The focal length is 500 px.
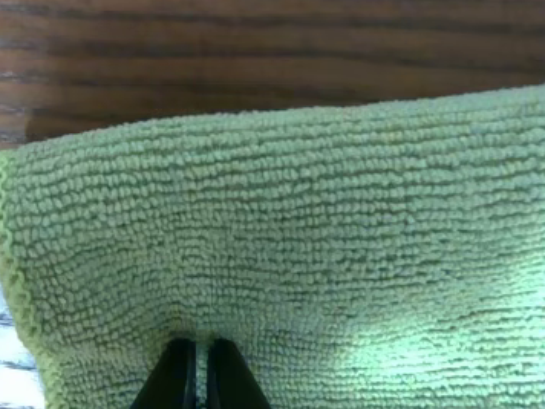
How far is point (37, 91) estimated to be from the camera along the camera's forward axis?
8.0 centimetres

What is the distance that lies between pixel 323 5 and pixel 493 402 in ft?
0.253

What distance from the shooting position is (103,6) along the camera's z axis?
0.260ft

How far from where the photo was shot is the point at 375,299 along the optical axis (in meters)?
0.086

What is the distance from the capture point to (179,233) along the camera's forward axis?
0.256 ft

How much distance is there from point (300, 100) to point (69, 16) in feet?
0.139

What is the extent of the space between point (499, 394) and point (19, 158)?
0.093 meters

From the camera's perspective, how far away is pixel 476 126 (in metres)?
0.080

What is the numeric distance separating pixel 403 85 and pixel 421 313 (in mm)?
40

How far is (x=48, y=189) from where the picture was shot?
2.83 inches

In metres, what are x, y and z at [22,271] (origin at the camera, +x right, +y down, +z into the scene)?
(-0.040, 0.011, 0.075)

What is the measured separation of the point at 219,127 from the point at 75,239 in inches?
1.12

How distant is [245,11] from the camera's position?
8.3cm

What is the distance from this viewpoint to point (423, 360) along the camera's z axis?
0.307 feet

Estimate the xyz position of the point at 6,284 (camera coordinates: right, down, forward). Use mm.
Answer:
(-43, 13, 75)

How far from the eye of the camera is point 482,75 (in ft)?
0.307

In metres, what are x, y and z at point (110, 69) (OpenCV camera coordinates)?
(-0.028, -0.023, 0.082)

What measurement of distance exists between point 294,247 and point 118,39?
0.150ft
